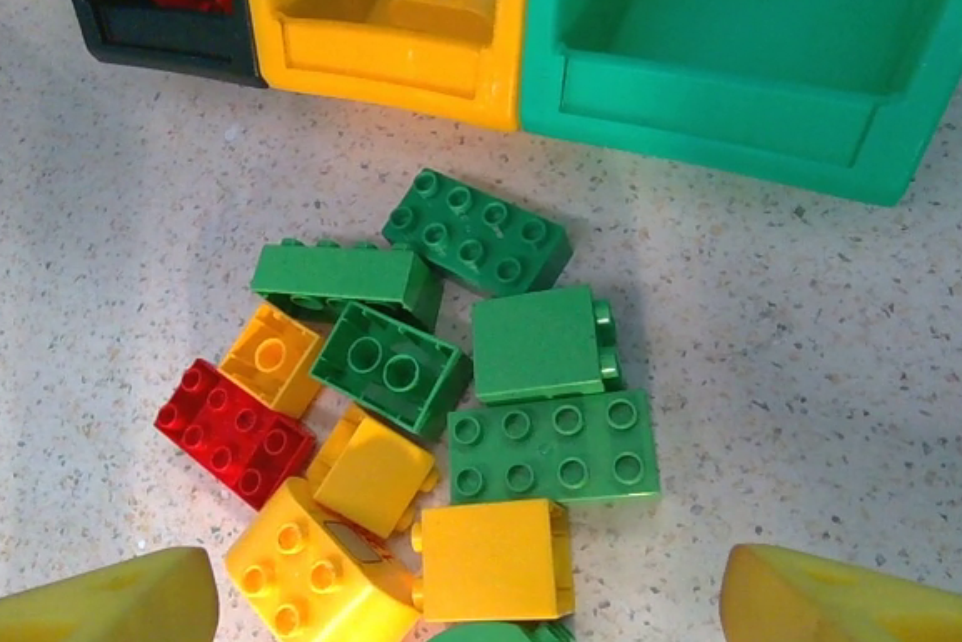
> Relative position in the image: is the yellow bin seen at [415, 47] right or left of the red lego seen at [252, 447]? Format: JSON
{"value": "right"}
> Which way across the photo must the yellow bin seen at [415, 47] be dragged so that it reaches the green container seen at [797, 57]? Answer right or left. Format: JSON
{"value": "right"}
> To drag the yellow bin seen at [415, 47] across to the red lego seen at [252, 447], does it go up or down in the image? Format: JSON
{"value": "down"}
